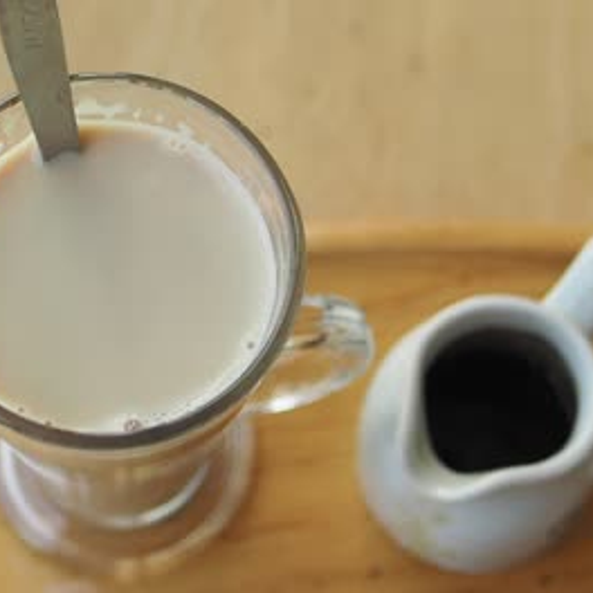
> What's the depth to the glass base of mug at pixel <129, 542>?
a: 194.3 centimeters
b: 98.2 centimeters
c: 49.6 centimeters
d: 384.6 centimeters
c
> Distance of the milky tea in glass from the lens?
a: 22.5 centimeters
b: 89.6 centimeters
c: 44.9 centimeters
c
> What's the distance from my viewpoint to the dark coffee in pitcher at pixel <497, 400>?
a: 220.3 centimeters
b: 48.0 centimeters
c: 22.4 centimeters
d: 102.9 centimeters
b
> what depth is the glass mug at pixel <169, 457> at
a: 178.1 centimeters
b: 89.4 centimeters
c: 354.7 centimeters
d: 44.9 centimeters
d
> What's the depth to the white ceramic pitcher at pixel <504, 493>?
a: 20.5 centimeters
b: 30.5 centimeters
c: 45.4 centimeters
c
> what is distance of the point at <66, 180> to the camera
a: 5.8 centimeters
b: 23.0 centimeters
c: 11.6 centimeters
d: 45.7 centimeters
d
